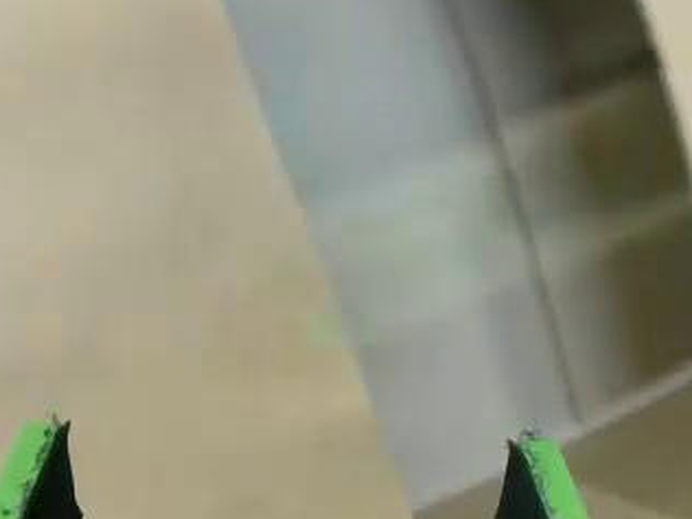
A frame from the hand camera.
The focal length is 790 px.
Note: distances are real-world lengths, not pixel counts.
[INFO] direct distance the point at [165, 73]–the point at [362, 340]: 0.171 meters
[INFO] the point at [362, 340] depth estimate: 0.320 meters
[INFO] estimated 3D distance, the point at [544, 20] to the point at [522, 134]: 0.050 meters
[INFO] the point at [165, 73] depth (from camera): 0.174 meters
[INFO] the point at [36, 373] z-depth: 0.185 meters
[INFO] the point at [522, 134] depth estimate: 0.324 meters
